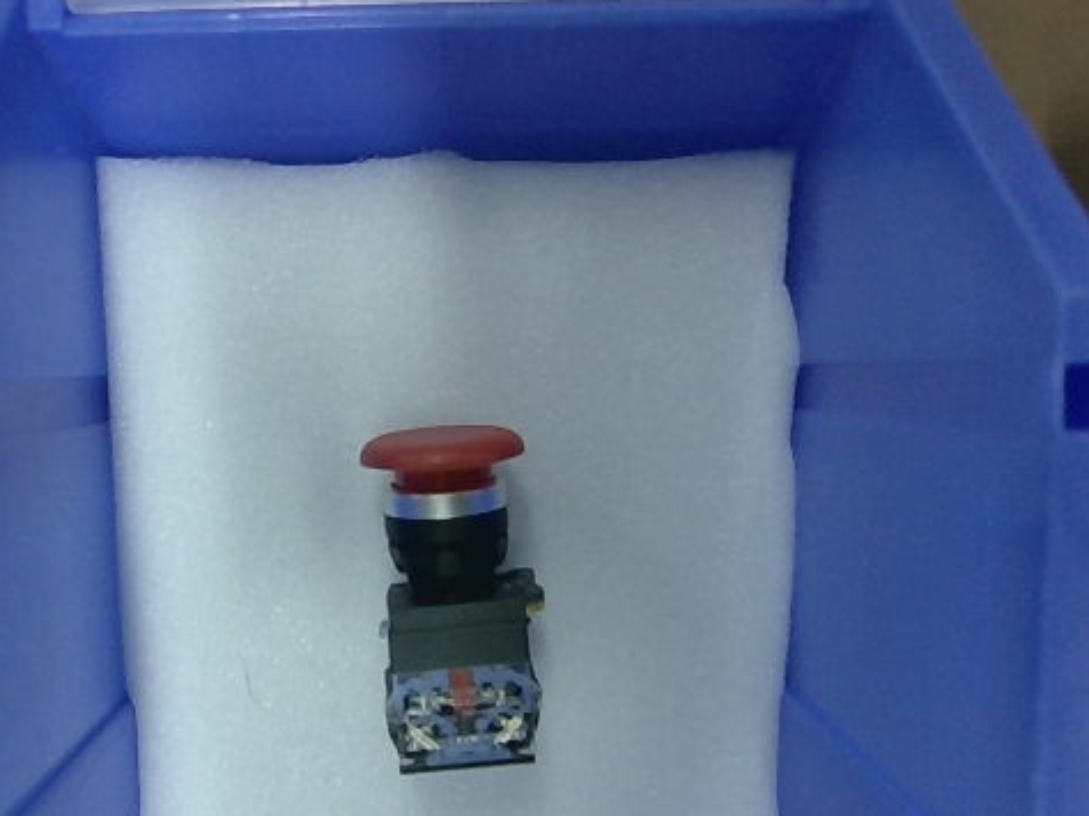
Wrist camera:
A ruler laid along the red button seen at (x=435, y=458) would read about 3.3cm.
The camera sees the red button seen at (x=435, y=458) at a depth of 23.9cm.
